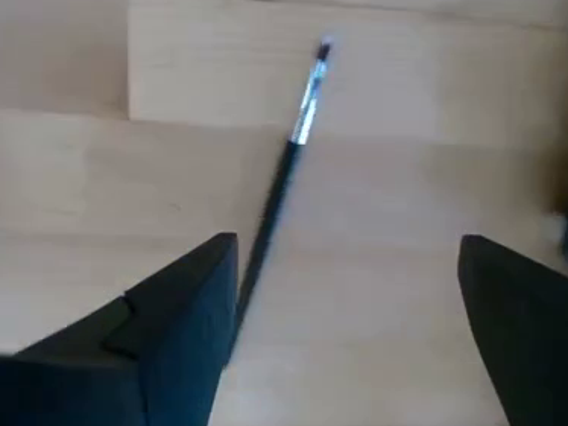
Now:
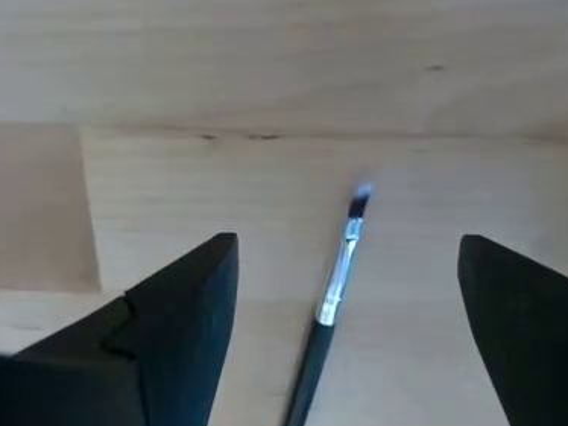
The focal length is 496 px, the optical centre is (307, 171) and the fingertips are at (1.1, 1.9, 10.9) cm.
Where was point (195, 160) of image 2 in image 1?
[210, 13]
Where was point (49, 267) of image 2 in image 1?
[87, 94]
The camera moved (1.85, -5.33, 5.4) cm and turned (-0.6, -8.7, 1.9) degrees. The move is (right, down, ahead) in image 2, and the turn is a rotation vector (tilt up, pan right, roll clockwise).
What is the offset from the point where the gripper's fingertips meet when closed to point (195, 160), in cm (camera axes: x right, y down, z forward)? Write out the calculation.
In image 1: (210, 13)
Lens distortion: small
Without the rotation = (210, 13) rotated by (0.6, 8.7, -1.9) degrees = (281, 12)
Parallax in y = 12 − 160 = -148 px
Pixels from centre = 12 − 171 = -159 px
Depth = (focal length × move down − pixels from centre × move ahead) ÷ parallax = (496 × (-5.33) − (-159) × 5.4) ÷ (-148) = (-2643.68 − (-858.6)) ÷ (-148) = -1785.08 ÷ (-148) = 12.1 cm
Right of the camera = (x − centre x) × depth ÷ focal length = (195 − 307) × 12.1 ÷ 496 = -2.7 cm
Down from the camera = (y − centre y) × depth ÷ focal length = (160 − 171) × 12.1 ÷ 496 = -0.3 cm
From the fingertips = (right, down, depth) − fingertips = (-2.7, -0.3, 12.1) − (1.1, 1.9, 10.9) = (-3.8, -2.2, 1.2) cm
Between the fingers? no
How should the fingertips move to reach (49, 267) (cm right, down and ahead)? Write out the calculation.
In image 1: (87, 94)
Lens distortion: small
Without the rotation = (87, 94) rotated by (0.6, 8.7, -1.9) degrees = (169, 99)
Parallax in y = 99 − 267 = -168 px
Pixels from centre = 99 − 171 = -72 px
Depth = (focal length × move down − pixels from centre × move ahead) ÷ parallax = (496 × (-5.33) − (-72) × 5.4) ÷ (-168) = (-2643.68 − (-388.8)) ÷ (-168) = -2254.88 ÷ (-168) = 13.4 cm
Right of the camera = (x − centre x) × depth ÷ focal length = (49 − 307) × 13.4 ÷ 496 = -7.0 cm
Down from the camera = (y − centre y) × depth ÷ focal length = (267 − 171) × 13.4 ÷ 496 = 2.6 cm
From the fingertips = (right, down, depth) − fingertips = (-7.0, 2.6, 13.4) − (1.1, 1.9, 10.9) = (-8.1, 0.7, 2.5) cm
Between the fingers? no
